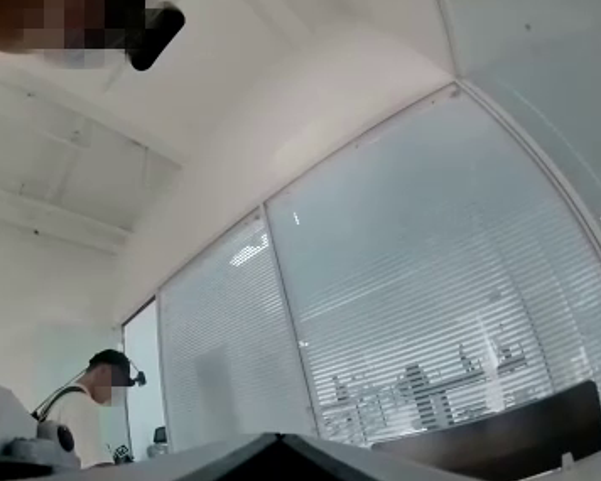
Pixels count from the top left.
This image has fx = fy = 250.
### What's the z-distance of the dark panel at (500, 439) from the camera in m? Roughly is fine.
0.5

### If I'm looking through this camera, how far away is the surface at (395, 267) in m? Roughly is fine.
1.0

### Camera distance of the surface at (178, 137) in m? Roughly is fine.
2.3

